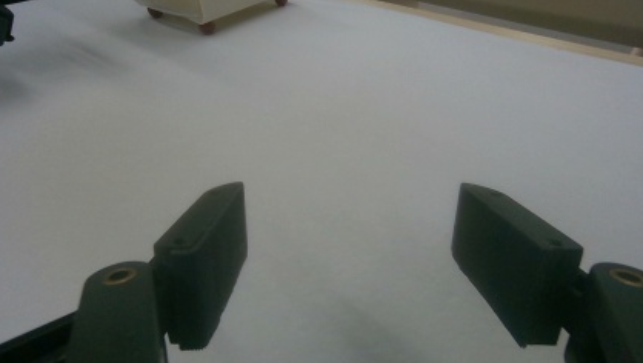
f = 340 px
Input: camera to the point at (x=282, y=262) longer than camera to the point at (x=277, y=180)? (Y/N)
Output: N
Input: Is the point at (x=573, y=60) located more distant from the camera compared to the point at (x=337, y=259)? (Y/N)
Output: Y
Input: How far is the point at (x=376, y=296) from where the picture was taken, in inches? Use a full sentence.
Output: The image puts the point at (x=376, y=296) at a depth of 6.0 in.
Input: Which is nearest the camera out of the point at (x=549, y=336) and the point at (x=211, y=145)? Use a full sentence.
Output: The nearer to the camera, of the point at (x=549, y=336) and the point at (x=211, y=145), is the point at (x=549, y=336).
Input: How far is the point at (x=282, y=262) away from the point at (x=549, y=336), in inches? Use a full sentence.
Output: The straight-line distance between the point at (x=282, y=262) and the point at (x=549, y=336) is 4.6 in.
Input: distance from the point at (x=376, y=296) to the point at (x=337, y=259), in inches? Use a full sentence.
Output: Going straight from the point at (x=376, y=296) to the point at (x=337, y=259) covers 1.0 in.
